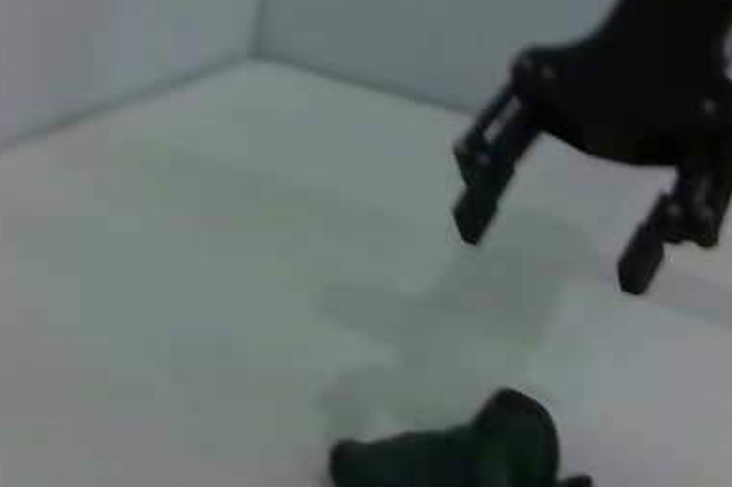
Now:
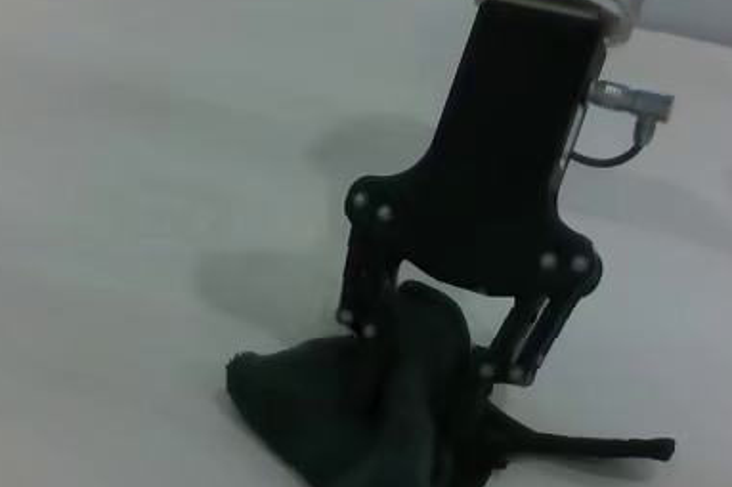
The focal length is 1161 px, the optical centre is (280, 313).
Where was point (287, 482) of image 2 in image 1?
out of view
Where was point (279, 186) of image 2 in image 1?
[386, 302]
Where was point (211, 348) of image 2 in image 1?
[316, 436]
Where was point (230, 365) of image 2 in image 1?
[332, 449]
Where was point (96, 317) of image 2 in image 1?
[214, 401]
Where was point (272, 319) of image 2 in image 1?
[373, 417]
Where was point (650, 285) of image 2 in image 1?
out of view
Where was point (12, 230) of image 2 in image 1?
[144, 321]
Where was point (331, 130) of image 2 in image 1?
[436, 257]
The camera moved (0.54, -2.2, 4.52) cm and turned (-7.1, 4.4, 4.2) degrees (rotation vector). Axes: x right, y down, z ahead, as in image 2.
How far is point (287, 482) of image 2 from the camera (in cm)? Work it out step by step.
Same point in image 1: out of view, so can't triangulate
Estimated depth ≈ 39.1 cm
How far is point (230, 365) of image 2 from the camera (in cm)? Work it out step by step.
Same point in image 1: (332, 449)
Lens distortion: small
With the camera's turn undone = (332, 449) rotated by (7.1, -4.4, -4.2) degrees = (247, 304)
Parallax in y = 304 − 365 = -61 px
Pixels from centre = 304 − 313 = -9 px
Depth = (focal length × move down − pixels from centre × move ahead) / parallax = (1161 × (-2.2) − (-9) × 4.52) / (-61) = (-2554.2 − (-40.68)) / (-61) = -2513.52 / (-61) = 41.2 cm
